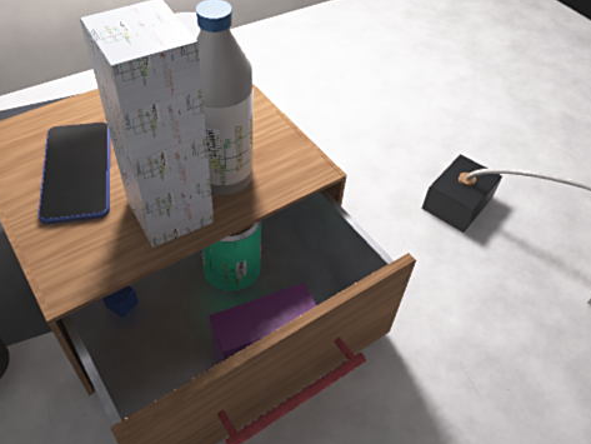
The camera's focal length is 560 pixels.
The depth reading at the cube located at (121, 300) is 659 mm.
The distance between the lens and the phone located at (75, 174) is 599 mm.
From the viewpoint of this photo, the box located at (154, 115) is 441 mm away.
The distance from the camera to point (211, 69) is 490 mm.
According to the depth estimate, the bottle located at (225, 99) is 507 mm from the camera.
